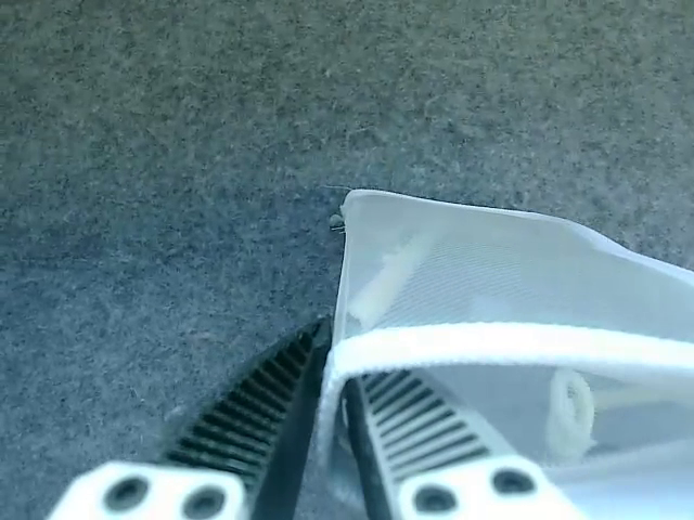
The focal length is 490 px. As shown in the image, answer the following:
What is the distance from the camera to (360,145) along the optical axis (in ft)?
0.987

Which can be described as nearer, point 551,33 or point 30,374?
point 30,374

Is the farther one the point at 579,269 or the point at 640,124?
the point at 640,124

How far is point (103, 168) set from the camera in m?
0.298

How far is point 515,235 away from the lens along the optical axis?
273 millimetres

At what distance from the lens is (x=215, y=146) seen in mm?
301

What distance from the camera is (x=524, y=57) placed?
1.025ft

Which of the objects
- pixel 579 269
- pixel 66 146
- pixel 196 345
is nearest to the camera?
pixel 579 269

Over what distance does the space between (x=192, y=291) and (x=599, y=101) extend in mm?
274

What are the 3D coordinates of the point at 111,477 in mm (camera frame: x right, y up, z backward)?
(-36, -33, -75)

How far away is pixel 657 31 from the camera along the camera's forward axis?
0.316 meters

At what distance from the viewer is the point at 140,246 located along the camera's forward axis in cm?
28.9

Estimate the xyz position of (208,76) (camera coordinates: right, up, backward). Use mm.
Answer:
(-86, 116, -310)

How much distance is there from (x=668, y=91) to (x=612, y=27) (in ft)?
0.179

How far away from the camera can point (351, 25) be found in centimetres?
31.7

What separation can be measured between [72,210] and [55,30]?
124 millimetres

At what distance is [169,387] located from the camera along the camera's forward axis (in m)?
0.274

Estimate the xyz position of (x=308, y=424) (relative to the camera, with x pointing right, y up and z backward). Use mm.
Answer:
(-9, -38, -114)

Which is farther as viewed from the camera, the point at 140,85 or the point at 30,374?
the point at 140,85

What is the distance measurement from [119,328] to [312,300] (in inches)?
4.36

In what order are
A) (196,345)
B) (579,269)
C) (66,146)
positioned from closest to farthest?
1. (579,269)
2. (196,345)
3. (66,146)

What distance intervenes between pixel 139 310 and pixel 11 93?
0.165m

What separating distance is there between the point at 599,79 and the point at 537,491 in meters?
0.308
